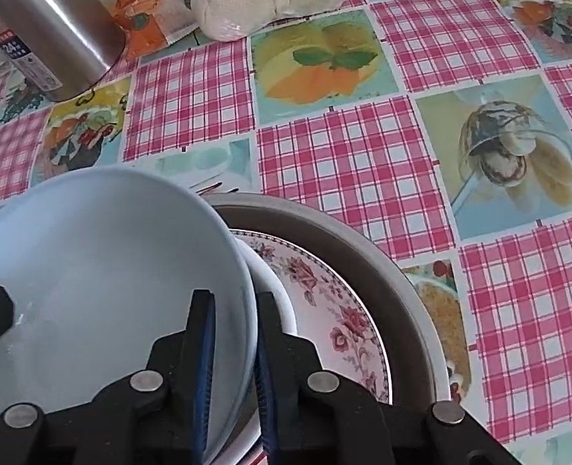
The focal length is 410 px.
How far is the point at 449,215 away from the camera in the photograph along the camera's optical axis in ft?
0.816

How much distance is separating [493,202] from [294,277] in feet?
0.463

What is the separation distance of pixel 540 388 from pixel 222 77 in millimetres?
340

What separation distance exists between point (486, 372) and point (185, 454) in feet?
0.654

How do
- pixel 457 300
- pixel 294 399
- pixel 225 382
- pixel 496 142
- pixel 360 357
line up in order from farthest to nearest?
pixel 496 142 > pixel 457 300 > pixel 360 357 > pixel 225 382 > pixel 294 399

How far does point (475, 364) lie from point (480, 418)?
0.032 m

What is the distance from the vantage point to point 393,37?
1.023ft

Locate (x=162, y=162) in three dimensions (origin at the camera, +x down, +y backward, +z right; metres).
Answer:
(-0.057, -0.322, -0.101)

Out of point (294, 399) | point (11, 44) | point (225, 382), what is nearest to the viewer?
point (294, 399)

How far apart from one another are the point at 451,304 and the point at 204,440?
0.193m

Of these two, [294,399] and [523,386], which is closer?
[294,399]

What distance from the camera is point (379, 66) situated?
304mm

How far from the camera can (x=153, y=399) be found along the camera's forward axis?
7.2cm

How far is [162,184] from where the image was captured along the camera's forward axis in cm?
12.4

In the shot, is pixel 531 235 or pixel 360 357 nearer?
pixel 360 357

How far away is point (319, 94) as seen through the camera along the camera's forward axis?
30.8 cm

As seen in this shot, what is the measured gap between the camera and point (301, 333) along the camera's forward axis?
213mm

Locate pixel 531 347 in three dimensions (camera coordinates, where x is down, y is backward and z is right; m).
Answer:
(0.070, -0.204, 0.146)

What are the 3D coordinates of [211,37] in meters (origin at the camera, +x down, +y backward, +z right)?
(-0.184, -0.352, -0.067)

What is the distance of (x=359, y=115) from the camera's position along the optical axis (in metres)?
0.294

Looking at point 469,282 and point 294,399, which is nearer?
point 294,399

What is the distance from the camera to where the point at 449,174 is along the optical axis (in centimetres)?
25.9
